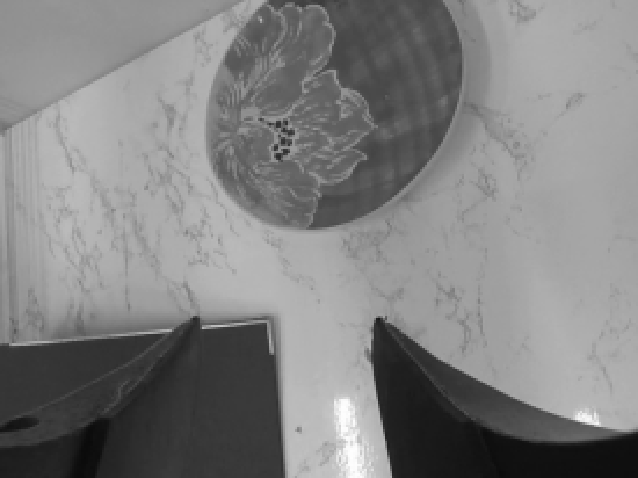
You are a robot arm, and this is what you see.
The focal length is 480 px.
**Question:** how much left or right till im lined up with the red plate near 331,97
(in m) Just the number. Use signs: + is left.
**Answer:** -0.035

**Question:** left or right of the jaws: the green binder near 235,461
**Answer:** left

